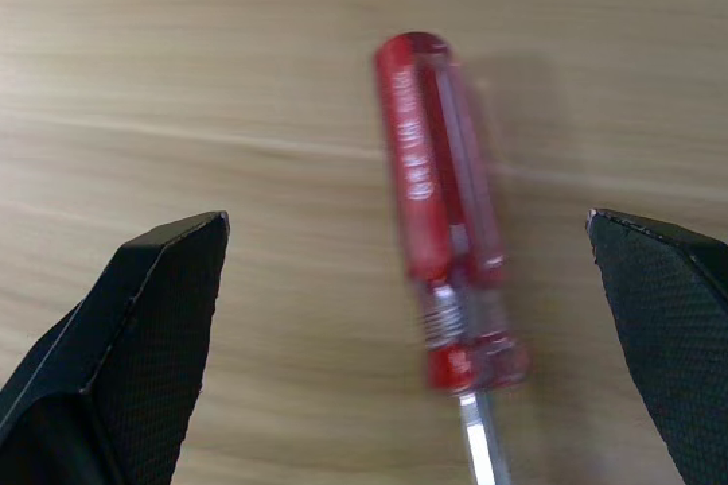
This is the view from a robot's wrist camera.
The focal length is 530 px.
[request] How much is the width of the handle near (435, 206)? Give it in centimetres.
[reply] 2.4
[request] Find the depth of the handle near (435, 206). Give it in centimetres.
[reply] 13.4
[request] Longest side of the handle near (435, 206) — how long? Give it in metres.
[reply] 0.095
